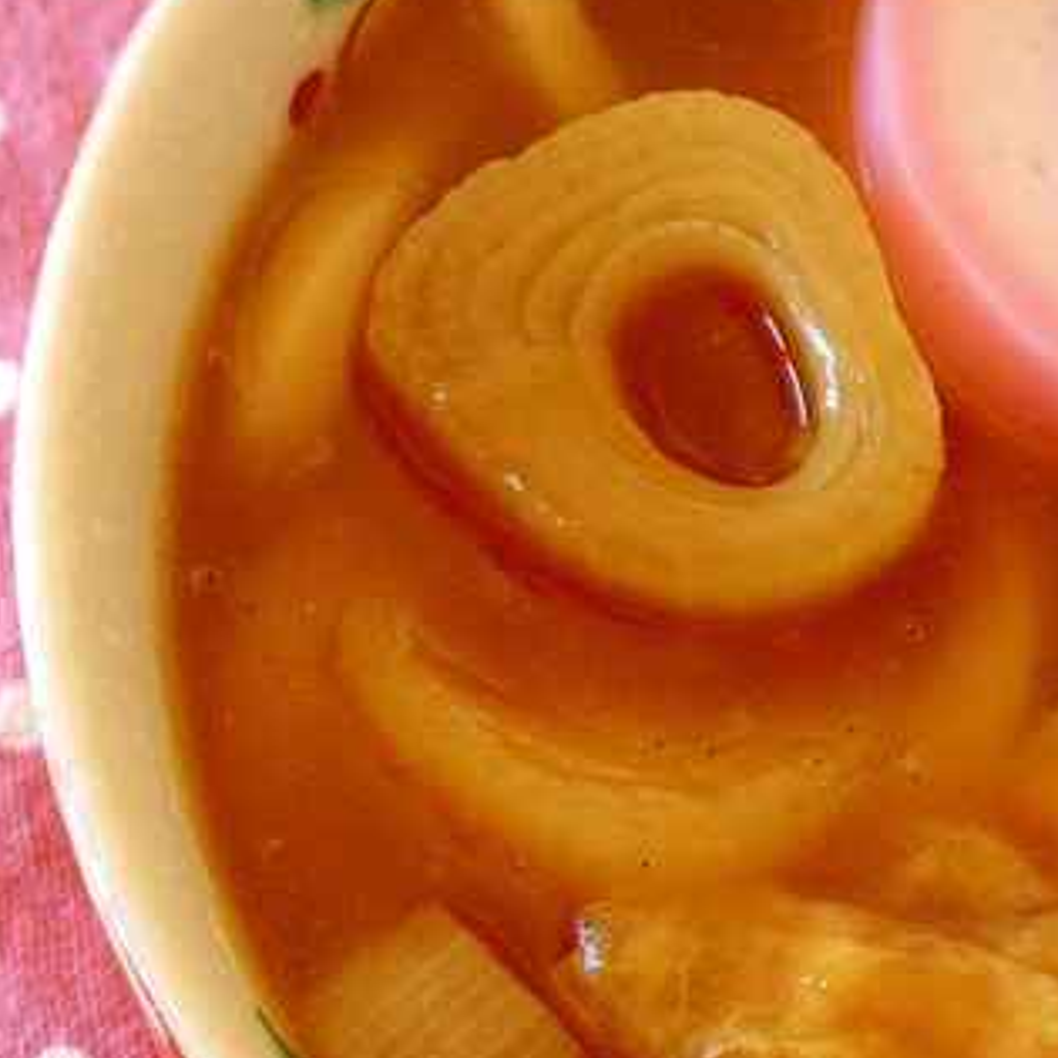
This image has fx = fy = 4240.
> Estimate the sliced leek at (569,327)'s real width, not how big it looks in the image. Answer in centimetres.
3.6
